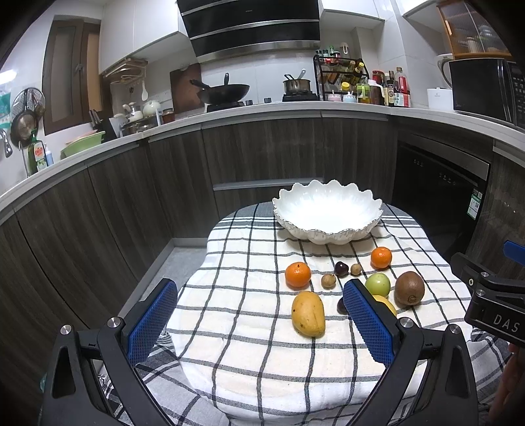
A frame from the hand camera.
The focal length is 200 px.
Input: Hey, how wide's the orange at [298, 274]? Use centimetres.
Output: Probably around 4.7 cm.
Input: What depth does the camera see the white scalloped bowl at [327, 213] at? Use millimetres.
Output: Depth: 565 mm.
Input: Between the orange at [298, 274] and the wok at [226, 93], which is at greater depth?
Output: The more distant is the wok.
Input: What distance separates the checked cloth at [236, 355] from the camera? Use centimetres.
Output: Roughly 24.1 cm from the viewpoint.
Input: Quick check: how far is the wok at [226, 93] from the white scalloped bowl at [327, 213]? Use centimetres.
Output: Straight line: 91.6 cm.
